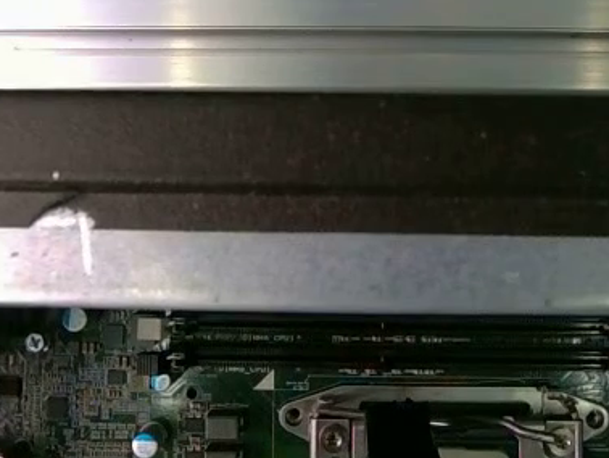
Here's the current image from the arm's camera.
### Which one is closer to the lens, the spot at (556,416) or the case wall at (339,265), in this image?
The case wall at (339,265).

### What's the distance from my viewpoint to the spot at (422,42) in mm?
Approx. 226mm.

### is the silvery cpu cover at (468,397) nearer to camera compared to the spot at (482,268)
No.

